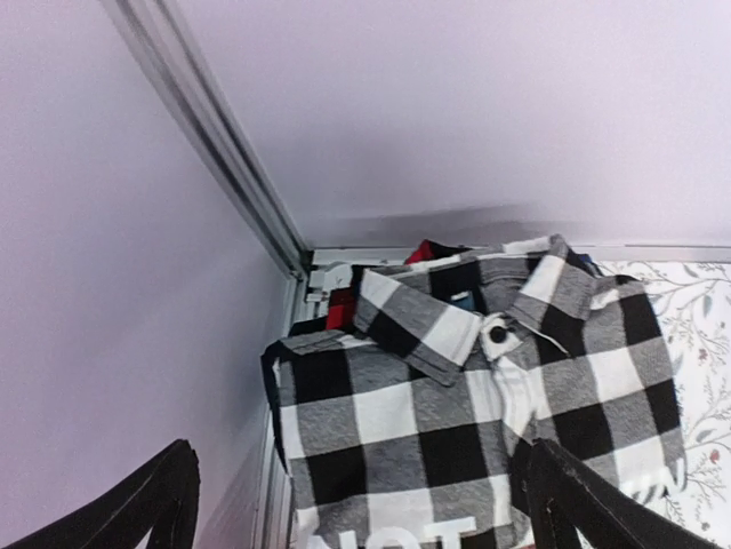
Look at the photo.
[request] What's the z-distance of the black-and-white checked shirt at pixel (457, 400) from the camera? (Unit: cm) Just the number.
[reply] 22.9
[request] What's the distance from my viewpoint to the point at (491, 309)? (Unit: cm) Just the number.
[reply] 25.9
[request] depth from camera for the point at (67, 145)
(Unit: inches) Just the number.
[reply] 6.6
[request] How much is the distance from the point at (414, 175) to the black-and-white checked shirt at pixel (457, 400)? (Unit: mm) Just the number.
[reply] 203
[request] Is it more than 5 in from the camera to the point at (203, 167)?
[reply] yes
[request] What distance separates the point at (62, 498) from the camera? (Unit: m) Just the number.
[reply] 0.147
